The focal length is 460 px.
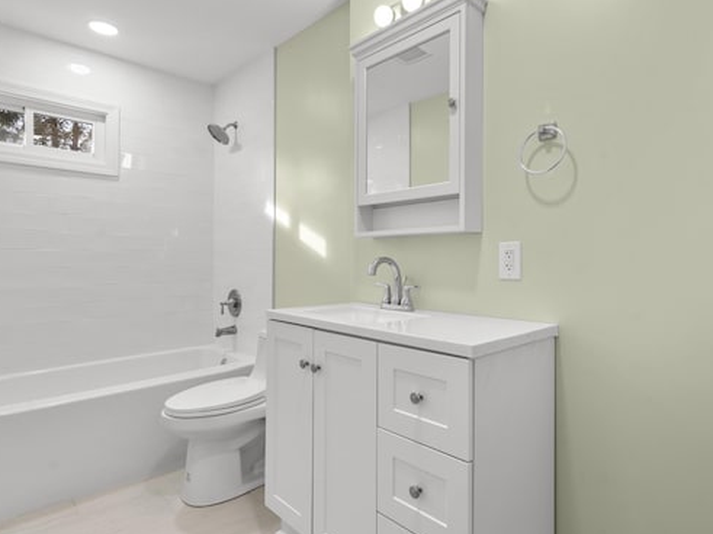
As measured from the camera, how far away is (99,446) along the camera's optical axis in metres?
2.30

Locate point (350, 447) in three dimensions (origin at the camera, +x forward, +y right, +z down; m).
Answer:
(1.43, -0.02, 0.56)

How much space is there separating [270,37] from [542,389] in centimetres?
240

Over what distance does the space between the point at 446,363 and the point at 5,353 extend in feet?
8.71

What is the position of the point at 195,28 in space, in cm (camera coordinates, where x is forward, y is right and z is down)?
(261, -89, -133)

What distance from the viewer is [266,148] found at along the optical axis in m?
2.89

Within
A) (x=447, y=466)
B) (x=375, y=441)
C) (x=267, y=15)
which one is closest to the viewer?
(x=447, y=466)

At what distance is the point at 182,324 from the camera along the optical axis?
331cm

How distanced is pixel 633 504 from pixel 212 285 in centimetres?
290

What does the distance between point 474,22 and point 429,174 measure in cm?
54

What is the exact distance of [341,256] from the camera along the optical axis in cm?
234

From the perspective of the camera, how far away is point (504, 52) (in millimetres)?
1583

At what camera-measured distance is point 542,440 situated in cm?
136

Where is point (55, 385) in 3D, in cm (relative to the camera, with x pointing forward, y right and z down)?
(279, -177, 70)

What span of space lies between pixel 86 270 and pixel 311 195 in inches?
60.2

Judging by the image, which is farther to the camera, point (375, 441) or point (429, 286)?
point (429, 286)

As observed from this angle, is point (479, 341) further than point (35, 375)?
No

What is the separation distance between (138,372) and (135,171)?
4.33ft

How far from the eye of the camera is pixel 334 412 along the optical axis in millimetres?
1501

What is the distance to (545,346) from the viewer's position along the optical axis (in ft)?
4.59

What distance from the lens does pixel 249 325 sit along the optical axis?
3.06m

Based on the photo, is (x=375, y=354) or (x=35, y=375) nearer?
(x=375, y=354)

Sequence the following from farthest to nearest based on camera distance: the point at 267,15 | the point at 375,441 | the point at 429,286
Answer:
the point at 267,15 → the point at 429,286 → the point at 375,441
